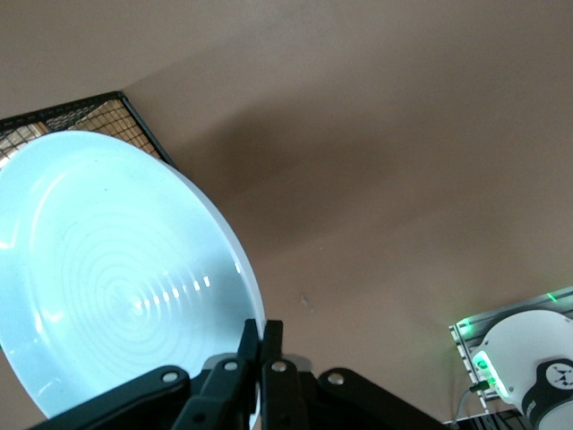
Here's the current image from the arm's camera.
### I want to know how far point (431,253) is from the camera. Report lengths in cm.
I'd estimate 52.3 cm.

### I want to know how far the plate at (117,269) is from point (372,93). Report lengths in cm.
About 35.3 cm apart.

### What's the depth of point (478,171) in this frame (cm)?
Approximately 45.7 cm.

